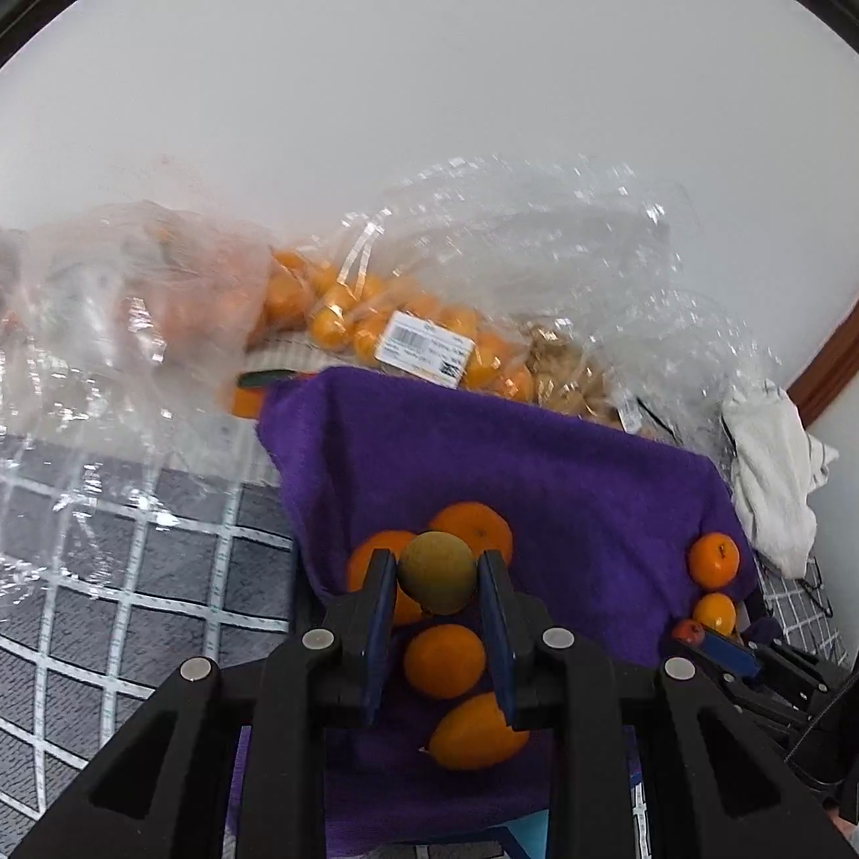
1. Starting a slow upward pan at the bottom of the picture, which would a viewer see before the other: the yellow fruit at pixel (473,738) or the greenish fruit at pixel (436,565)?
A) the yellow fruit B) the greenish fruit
A) the yellow fruit
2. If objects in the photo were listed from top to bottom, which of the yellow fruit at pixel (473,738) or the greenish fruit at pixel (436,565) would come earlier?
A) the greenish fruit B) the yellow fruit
A) the greenish fruit
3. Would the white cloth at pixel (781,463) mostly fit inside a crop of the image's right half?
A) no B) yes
B) yes
